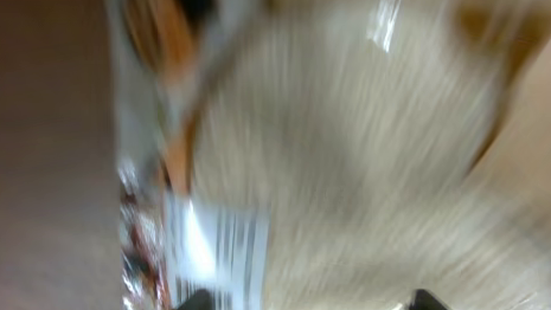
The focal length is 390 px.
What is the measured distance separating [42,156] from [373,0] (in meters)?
0.150

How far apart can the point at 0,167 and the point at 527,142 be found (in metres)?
0.212

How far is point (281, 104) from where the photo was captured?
12.8 centimetres

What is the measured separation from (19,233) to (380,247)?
168mm

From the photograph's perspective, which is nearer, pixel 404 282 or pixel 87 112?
pixel 404 282

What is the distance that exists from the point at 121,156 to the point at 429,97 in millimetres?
116

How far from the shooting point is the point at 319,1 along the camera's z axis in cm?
11.7

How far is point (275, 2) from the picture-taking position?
4.78 inches

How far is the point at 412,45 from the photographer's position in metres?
0.110

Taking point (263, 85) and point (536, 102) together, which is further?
point (263, 85)

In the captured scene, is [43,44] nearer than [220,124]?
No

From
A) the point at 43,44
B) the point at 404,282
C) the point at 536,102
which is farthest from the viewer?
the point at 43,44

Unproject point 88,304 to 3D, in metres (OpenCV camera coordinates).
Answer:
(-0.088, 0.071, 0.184)

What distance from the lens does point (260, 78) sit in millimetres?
129

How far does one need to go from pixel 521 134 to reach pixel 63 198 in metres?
0.178

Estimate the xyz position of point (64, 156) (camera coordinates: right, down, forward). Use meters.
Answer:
(-0.088, 0.001, 0.168)

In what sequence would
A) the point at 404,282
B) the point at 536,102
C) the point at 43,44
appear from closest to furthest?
the point at 536,102 < the point at 404,282 < the point at 43,44

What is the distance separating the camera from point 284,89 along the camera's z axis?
0.127 m

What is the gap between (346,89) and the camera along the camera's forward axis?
12.0cm

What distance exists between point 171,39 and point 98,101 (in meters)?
0.042

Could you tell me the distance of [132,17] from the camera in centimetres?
14.1

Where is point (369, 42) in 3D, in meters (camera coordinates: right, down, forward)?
(0.028, -0.034, 0.115)

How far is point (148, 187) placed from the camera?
153 mm
